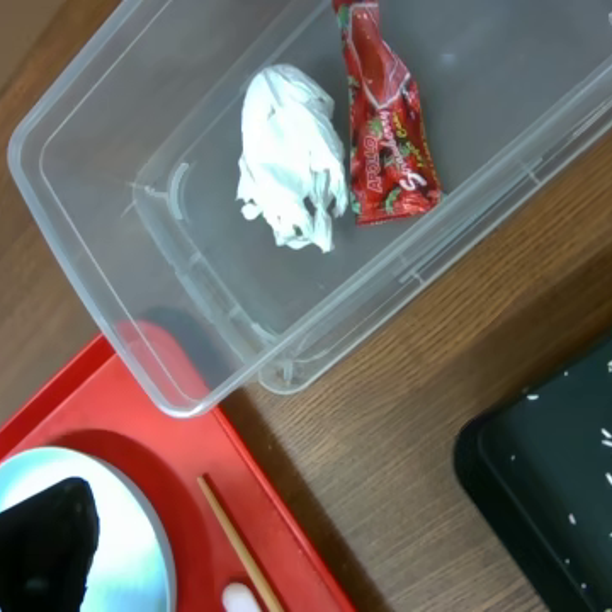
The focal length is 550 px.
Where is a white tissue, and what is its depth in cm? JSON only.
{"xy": [291, 155], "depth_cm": 31.8}
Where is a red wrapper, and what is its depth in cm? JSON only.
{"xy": [393, 172], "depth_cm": 30.1}
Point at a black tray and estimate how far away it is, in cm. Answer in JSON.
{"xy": [532, 458], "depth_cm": 30.6}
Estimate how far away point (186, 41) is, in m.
0.307
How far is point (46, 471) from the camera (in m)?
0.400
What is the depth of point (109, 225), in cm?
32.2
